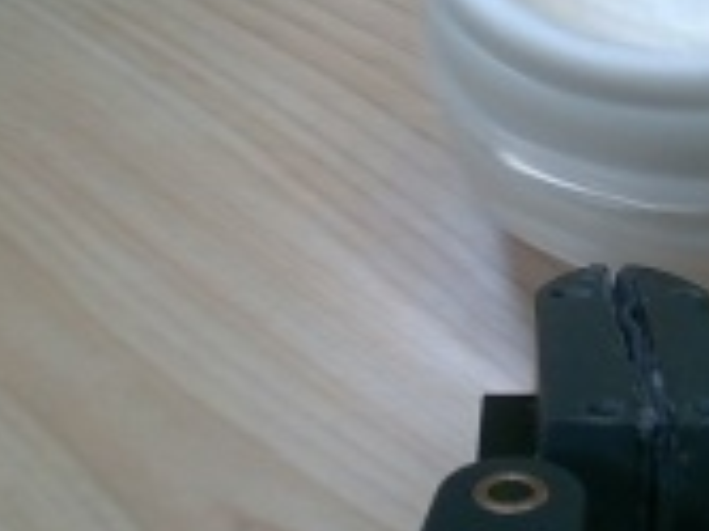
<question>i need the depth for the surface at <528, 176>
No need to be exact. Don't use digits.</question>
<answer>eleven centimetres</answer>
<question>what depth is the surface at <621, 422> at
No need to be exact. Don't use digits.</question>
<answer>seven centimetres</answer>
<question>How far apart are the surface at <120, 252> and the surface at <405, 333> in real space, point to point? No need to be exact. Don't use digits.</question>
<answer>six centimetres</answer>
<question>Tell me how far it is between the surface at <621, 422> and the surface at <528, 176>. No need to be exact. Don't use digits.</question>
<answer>five centimetres</answer>
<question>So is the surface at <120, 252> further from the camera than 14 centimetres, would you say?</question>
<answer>yes</answer>
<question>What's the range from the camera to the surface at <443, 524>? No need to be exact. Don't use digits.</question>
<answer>seven centimetres</answer>
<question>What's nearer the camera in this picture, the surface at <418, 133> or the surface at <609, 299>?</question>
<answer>the surface at <609, 299></answer>
